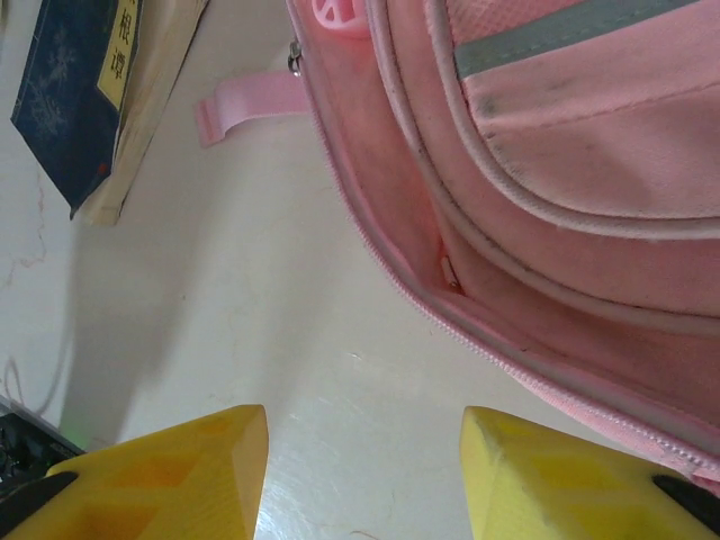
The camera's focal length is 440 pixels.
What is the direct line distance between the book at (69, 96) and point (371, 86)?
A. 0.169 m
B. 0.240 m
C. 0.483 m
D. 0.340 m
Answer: B
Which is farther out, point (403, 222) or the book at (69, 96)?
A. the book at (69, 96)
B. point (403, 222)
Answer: A
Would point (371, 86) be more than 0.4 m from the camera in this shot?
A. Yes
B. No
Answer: B
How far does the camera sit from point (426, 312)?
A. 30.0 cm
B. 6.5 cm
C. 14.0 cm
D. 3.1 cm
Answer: C
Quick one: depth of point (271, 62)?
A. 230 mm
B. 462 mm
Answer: A
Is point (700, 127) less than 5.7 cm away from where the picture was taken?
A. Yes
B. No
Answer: B
